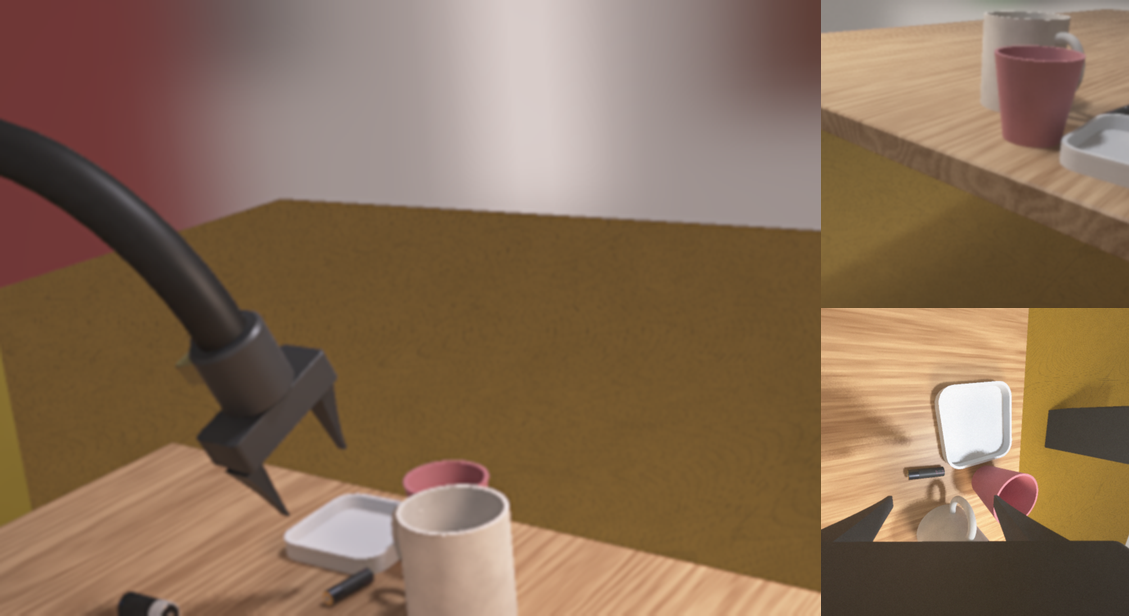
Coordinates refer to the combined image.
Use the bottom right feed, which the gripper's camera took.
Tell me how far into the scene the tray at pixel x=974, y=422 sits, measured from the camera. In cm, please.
Roughly 23.4 cm from the viewpoint.
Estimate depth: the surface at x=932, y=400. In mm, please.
I'd estimate 196 mm.
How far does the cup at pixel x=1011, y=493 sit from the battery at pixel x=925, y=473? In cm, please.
approx 14.4 cm
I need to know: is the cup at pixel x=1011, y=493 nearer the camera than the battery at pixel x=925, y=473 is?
No
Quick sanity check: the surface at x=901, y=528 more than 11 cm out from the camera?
Yes
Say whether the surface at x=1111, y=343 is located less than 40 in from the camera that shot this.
No
